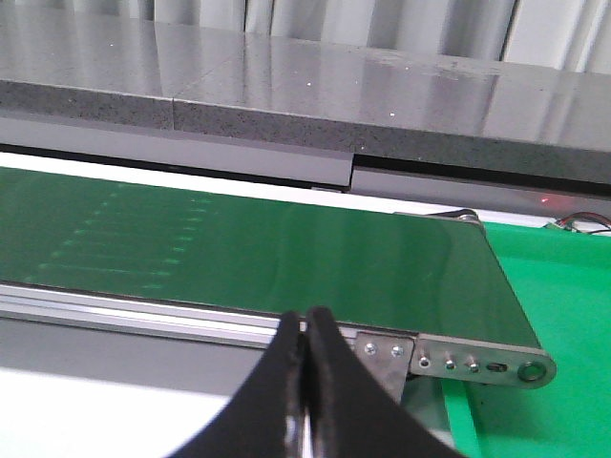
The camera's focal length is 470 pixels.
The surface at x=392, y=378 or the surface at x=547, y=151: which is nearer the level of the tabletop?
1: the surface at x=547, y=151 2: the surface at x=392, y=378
2

